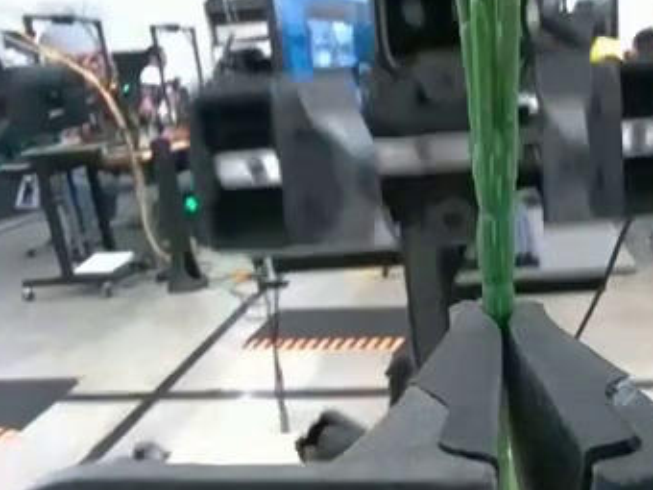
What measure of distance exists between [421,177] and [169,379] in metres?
2.963

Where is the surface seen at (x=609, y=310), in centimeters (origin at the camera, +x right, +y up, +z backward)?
(140.6, -32.8, -291.6)

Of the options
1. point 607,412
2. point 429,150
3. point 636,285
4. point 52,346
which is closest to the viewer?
point 607,412

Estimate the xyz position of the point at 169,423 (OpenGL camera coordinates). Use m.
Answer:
(-0.615, -0.721, -2.677)

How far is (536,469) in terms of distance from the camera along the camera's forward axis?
0.259 ft

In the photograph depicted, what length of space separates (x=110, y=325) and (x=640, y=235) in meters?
3.317

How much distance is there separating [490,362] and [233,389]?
2.863 meters

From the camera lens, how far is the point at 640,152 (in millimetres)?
217

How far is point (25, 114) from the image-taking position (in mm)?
4102

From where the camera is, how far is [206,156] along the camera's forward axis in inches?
9.12

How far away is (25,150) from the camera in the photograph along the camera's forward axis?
4.066m

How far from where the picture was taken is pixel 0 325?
4027 mm

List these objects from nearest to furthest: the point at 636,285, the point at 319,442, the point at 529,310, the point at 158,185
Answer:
the point at 529,310 < the point at 319,442 < the point at 636,285 < the point at 158,185

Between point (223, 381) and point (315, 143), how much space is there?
9.312 feet

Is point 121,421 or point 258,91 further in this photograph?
point 121,421

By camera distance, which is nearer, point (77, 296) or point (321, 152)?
point (321, 152)

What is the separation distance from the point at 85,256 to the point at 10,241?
162.7cm

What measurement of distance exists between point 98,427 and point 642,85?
9.326 ft

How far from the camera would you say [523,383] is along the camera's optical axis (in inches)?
3.23

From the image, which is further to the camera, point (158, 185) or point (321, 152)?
point (158, 185)

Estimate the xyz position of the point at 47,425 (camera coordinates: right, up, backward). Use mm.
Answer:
(-1128, -743, -2815)

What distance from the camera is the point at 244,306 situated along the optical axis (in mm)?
3749

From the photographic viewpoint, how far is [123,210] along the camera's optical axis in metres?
4.951
